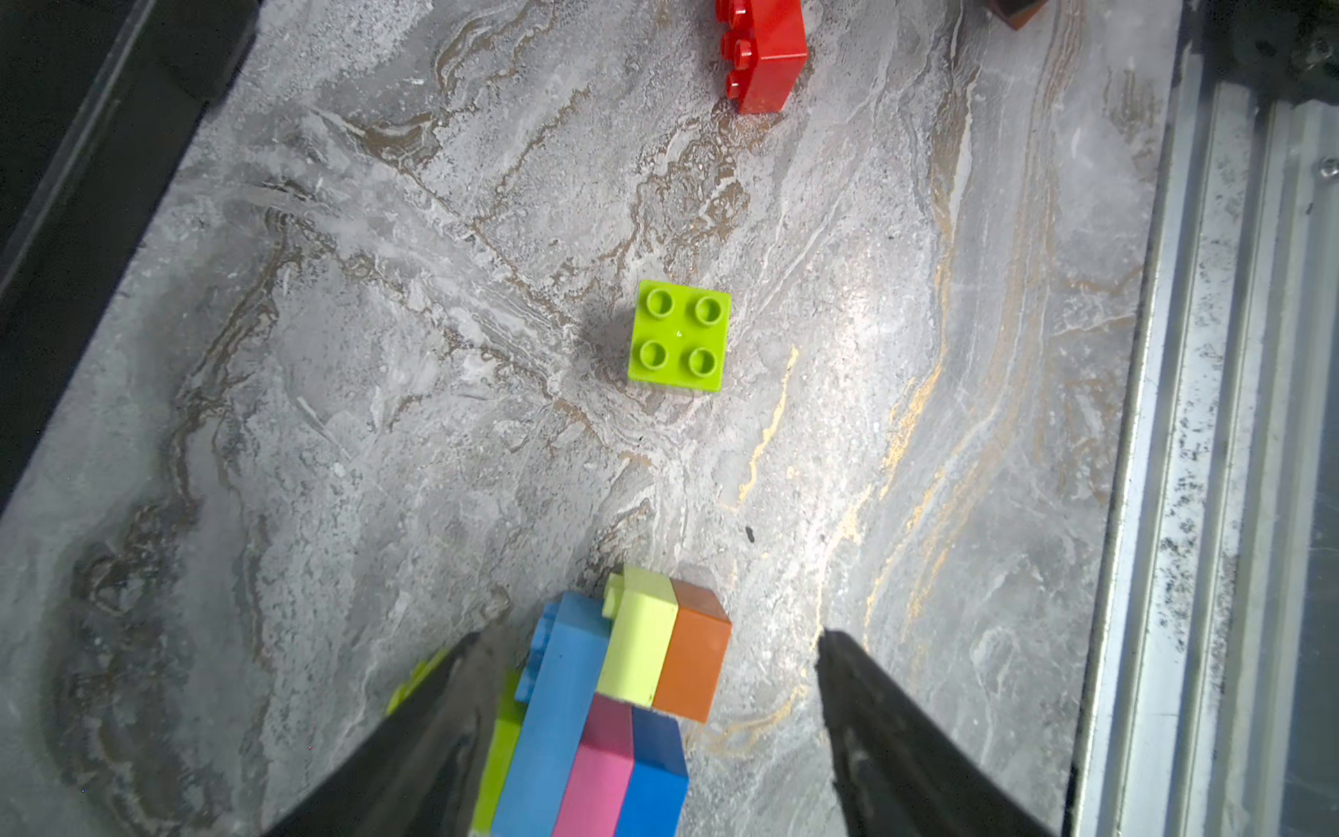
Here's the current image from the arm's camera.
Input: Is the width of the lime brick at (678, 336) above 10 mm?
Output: Yes.
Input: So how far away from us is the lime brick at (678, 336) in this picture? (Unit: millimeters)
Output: 153 mm.
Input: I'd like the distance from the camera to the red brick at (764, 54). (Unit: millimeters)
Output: 169 mm.
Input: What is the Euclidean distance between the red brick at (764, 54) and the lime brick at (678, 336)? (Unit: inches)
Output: 4.1 in.
